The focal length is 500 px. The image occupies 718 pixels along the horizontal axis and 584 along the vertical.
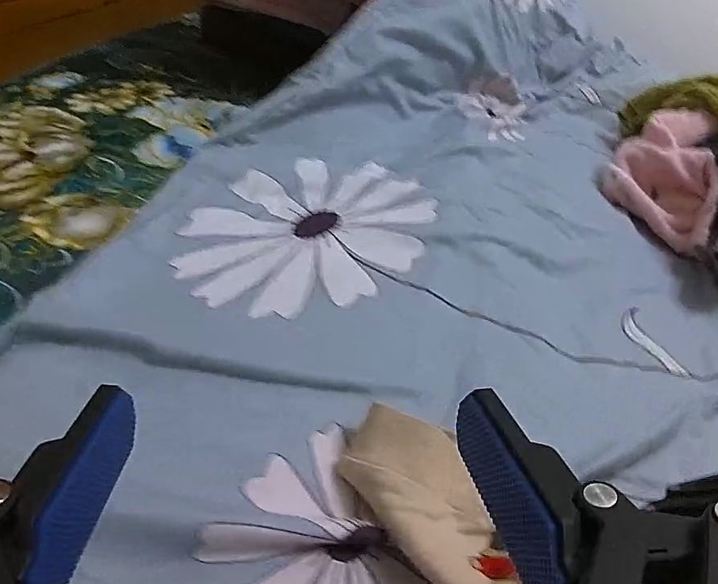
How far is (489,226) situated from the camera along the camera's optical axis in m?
0.45

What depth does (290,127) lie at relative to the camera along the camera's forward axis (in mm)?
470

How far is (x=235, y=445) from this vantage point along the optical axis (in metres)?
0.23

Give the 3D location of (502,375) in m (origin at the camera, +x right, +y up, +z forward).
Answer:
(0.097, -0.056, 0.323)

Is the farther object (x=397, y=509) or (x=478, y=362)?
(x=478, y=362)

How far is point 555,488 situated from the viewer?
83mm

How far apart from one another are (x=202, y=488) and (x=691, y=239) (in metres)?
0.54

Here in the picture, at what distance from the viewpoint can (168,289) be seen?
0.31m

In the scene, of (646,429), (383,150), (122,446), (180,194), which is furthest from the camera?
(383,150)

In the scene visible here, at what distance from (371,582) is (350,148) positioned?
0.40 meters

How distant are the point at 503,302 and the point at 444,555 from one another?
0.22m

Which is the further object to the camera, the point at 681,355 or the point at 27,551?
the point at 681,355

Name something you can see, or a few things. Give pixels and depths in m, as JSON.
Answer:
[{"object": "duvet", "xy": [364, 139], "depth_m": 0.508}]

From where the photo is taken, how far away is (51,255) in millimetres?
340

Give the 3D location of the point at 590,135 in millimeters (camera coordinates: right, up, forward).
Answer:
(384, 243, 720)

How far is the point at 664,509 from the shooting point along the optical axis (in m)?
0.21

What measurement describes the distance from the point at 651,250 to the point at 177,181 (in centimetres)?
49.7

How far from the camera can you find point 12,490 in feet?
0.22
